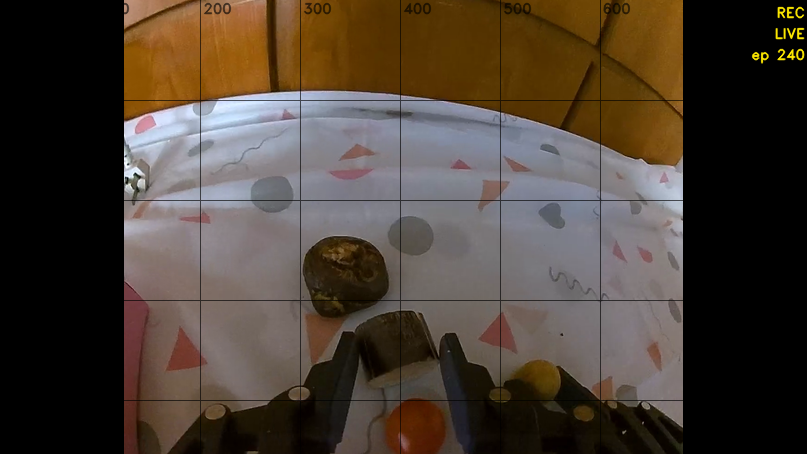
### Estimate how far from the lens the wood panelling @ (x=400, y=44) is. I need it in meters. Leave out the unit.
0.262

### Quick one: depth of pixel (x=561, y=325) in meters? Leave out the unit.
0.163

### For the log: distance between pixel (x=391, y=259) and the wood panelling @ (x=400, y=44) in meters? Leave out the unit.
0.236

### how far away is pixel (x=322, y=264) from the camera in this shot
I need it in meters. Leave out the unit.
0.139

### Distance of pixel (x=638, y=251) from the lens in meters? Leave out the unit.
0.239

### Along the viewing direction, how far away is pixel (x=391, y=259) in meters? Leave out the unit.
0.175

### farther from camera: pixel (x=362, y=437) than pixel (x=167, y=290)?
no

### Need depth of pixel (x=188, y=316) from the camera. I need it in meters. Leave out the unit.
0.119

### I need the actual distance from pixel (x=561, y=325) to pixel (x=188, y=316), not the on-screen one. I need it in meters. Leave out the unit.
0.233

